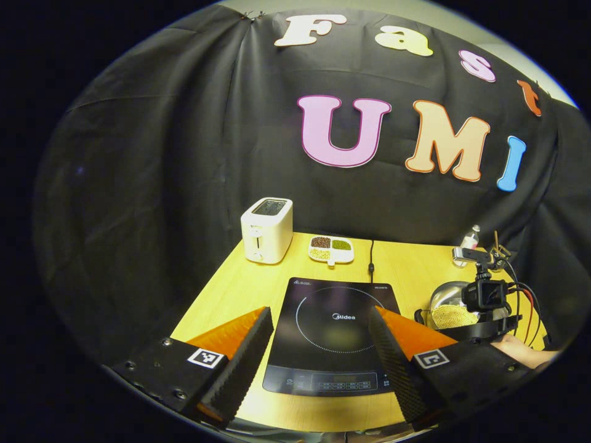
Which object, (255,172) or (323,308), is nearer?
(323,308)

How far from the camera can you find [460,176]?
0.50 m

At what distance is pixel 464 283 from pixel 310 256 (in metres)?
0.48

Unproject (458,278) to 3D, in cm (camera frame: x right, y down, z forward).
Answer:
(54.0, 21.9, 46.7)

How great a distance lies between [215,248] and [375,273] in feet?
2.28

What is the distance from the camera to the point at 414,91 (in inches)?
16.50

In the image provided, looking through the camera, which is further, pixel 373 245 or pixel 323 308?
pixel 373 245

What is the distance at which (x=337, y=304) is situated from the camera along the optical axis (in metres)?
0.39

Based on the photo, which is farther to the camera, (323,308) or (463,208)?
(463,208)

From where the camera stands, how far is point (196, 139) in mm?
610

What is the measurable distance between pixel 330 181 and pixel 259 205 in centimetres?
25.8

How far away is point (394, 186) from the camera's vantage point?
23.86 inches

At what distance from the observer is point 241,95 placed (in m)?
0.59

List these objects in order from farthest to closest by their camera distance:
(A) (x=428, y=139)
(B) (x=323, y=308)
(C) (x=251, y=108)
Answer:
(C) (x=251, y=108)
(A) (x=428, y=139)
(B) (x=323, y=308)

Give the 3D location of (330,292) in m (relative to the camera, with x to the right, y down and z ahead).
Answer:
(0.078, 0.187, 0.423)

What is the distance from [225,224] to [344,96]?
742 millimetres

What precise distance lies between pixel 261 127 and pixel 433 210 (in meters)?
0.72

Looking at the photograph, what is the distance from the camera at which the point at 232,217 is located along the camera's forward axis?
2.625 feet

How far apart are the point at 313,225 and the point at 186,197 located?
20.22 inches

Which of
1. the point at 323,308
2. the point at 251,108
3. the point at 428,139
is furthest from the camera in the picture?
the point at 251,108

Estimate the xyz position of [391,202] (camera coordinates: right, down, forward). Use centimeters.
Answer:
(33.7, -8.0, 63.2)

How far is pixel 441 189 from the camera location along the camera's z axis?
0.56 meters

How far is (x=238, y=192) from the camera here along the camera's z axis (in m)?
0.75
